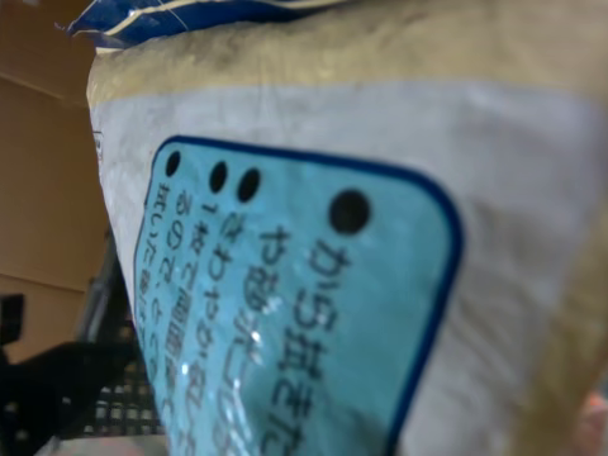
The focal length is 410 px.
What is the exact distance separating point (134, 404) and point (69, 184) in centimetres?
50.1

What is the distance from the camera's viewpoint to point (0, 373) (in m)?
0.295

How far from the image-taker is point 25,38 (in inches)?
28.62

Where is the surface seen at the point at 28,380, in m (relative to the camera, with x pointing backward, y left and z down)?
(-0.298, 0.214, 0.119)

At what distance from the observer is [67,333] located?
0.887m

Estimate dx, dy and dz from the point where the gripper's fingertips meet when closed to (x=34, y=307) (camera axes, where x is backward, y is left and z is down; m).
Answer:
(-0.748, 0.579, 0.139)

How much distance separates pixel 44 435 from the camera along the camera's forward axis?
0.949 ft

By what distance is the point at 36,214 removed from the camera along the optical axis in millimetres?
804

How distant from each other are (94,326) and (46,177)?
46.6 centimetres

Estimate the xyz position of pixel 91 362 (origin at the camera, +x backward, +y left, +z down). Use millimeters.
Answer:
(-367, 199, 127)

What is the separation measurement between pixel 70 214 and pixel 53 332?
27.6cm

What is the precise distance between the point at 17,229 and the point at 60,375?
0.625m

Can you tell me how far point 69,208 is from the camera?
827mm

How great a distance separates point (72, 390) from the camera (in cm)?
32.2

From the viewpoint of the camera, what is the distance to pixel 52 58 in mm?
753

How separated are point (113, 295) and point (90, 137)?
1.559ft

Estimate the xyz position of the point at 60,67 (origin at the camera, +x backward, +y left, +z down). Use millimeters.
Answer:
(-762, 481, -317)

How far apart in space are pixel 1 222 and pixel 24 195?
7.2 cm

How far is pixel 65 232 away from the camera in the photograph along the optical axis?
0.834 metres
